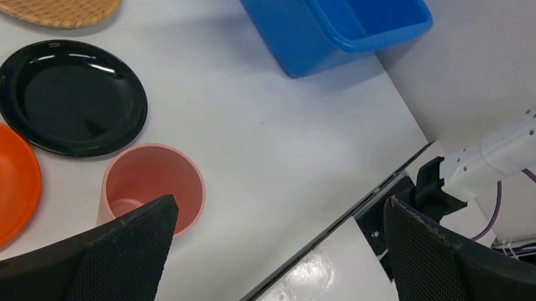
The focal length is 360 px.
Dragging the pink cup to the right in the image: away from the centre or toward the centre?

Toward the centre

Is the gripper's horizontal pixel coordinate larger or smaller than the pink cup's, when x is measured from the left edge of the camera image?

Larger

